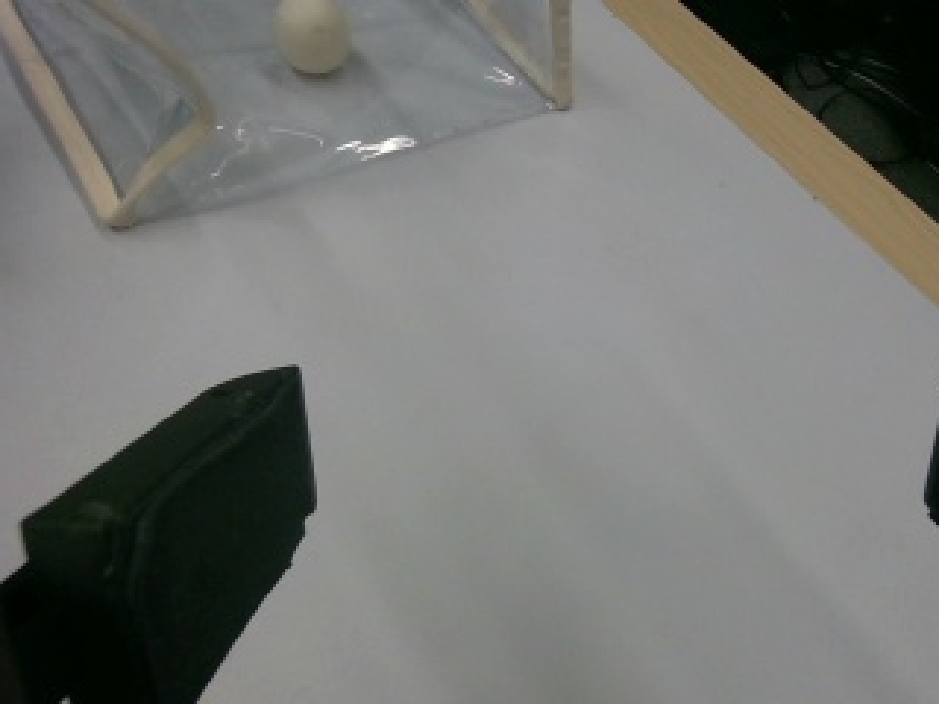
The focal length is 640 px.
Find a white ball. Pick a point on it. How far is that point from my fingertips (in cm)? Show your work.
Where the fingertips would meet: pixel (615, 388), depth ≈ 11.2 cm
White ball: pixel (309, 36), depth ≈ 33.9 cm
Ahead = object depth - fingertip depth = 33.9 - 11.2 = 22.7 cm
Right of the fingertips ≈ -14.6 cm
Down from the fingertips ≈ -17.5 cm
Total distance = sqrt(ahead^2 + right^2 + down^2) = sqrt(22.7^2 + (-14.6)^2 + (-17.5)^2) = 32.2 cm
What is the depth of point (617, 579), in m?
0.235
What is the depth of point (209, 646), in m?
0.064
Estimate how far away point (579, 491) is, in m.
0.251
